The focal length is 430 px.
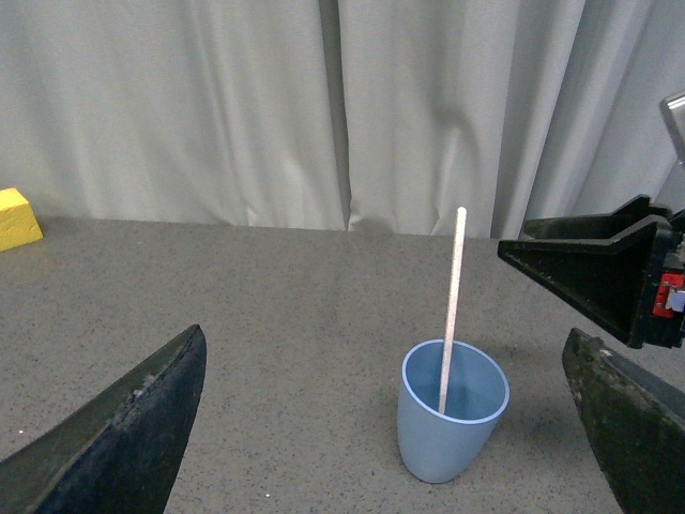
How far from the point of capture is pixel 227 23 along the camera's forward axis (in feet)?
1.722

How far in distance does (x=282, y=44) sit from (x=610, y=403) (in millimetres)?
565

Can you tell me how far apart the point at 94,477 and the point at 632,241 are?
0.763 feet

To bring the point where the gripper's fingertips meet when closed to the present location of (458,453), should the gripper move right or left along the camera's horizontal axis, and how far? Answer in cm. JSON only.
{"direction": "right", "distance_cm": 7.5}

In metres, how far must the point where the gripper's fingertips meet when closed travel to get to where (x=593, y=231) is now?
0.226

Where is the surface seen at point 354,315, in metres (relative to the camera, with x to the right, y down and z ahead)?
(0.016, 0.064, 0.526)

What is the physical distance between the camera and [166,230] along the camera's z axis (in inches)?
26.87

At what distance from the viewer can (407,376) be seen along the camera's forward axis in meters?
0.336

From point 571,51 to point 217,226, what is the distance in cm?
57.3

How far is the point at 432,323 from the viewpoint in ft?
1.713

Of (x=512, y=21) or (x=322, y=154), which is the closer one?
(x=512, y=21)

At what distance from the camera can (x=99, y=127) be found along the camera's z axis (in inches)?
23.80

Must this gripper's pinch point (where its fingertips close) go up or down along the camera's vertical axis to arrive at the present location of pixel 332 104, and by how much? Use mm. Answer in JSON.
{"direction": "up", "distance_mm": 238}

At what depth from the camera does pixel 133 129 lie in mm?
606

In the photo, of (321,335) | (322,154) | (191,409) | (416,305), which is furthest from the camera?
(322,154)

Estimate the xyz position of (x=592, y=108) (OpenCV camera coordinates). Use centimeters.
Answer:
(34.7, -21.4, 58.7)

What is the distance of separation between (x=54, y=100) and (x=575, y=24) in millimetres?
694

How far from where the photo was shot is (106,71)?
1.840 feet

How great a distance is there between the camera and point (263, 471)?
0.351 m

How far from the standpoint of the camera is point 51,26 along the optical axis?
53.0cm

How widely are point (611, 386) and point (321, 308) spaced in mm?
461

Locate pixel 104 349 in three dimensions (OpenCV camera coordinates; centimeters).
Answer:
(-25.3, 9.2, 45.2)

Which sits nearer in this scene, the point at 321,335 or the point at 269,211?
the point at 321,335

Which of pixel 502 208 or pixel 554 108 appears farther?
pixel 502 208

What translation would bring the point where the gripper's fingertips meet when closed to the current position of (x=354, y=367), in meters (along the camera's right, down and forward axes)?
(0.003, 0.092, 0.350)

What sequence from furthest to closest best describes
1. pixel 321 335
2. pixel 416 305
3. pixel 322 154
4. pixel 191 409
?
1. pixel 322 154
2. pixel 416 305
3. pixel 321 335
4. pixel 191 409

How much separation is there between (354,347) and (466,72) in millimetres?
380
